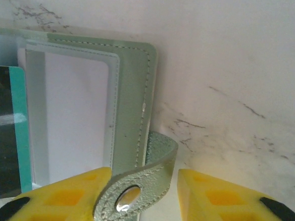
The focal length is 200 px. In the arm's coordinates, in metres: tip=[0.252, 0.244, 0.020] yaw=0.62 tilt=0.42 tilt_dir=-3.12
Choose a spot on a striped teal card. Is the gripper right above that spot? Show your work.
Striped teal card: at (2, 135)
Going straight down, the gripper lands at: (145, 178)
Gap right in the picture ≈ -0.083 m
Gap up in the picture ≈ 0.013 m
Picture right, in the arm's axes = (cos(yaw), sin(yaw)) = (cos(0.62), sin(0.62)) = (0.814, 0.581)
Picture up, in the arm's axes = (-sin(yaw), cos(yaw)) = (-0.581, 0.814)
Move = gap right * picture right + gap up * picture up = -0.083 * (0.814, 0.581) + 0.013 * (-0.581, 0.814) = (-0.075, -0.038) m
New position = tip + move = (0.252, 0.244) + (-0.075, -0.038) = (0.177, 0.206) m
Distance to move = sqrt((-0.075)^2 + (-0.038)^2) = 0.084 m
Lined up (within 0.02 m)? 0.084 >= 0.02, so no
